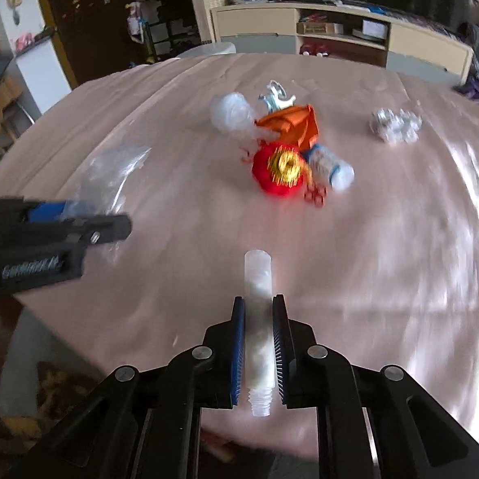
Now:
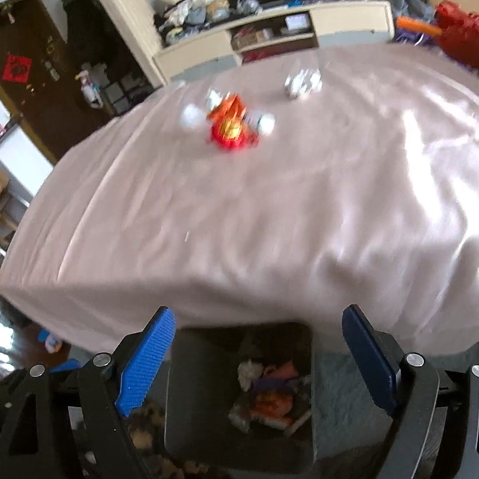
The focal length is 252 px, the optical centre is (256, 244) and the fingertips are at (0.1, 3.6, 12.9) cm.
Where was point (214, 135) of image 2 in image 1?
[260, 165]
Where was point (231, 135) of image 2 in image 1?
[288, 177]
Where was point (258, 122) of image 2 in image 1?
[331, 173]
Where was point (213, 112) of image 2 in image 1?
[267, 119]
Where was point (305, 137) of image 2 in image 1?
[387, 230]
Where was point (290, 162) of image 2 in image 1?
[361, 273]
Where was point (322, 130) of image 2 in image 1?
[412, 226]
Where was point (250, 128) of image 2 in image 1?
[317, 177]
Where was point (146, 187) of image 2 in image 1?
[137, 200]
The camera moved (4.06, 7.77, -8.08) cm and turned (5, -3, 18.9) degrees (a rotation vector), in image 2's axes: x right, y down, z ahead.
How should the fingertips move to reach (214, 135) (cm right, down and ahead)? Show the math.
Same point in image 1: (260, 165)
Lens distortion: too large to triangulate
Depth ≈ 24.0 cm
Right of the camera ≈ -4.3 cm
Down from the camera ≈ -11.3 cm
Offset = (right, down, depth) − fingertips = (-4.3, -11.3, 24.0) − (0.1, 3.6, 12.9) = (-4.4, -14.9, 11.1) cm
Between the fingers? no
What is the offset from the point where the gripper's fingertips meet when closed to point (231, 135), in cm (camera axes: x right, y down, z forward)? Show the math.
Same point in image 1: (288, 177)
Lens distortion: too large to triangulate
Depth ≈ 23.5 cm
Right of the camera ≈ -2.4 cm
Down from the camera ≈ -11.0 cm
Offset = (right, down, depth) − fingertips = (-2.4, -11.0, 23.5) − (0.1, 3.6, 12.9) = (-2.5, -14.6, 10.6) cm
Between the fingers? no
